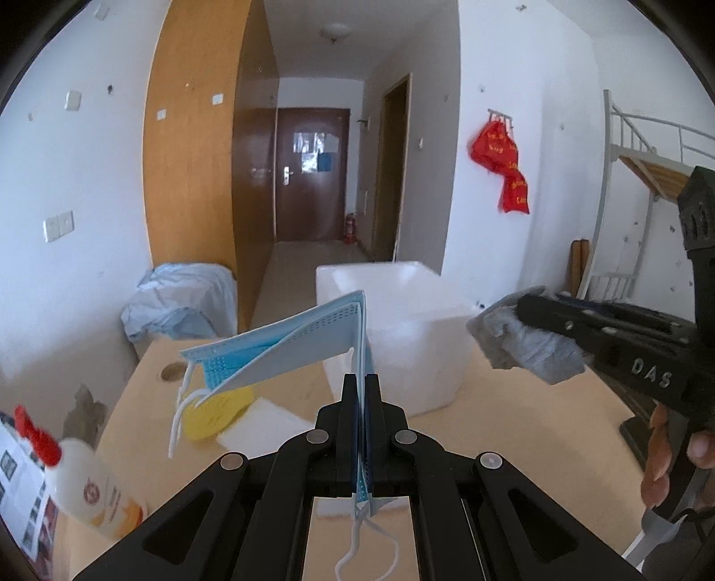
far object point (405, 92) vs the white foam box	point (405, 92)
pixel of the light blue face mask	(286, 344)
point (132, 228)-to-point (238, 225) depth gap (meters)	0.46
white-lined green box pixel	white-lined green box not found
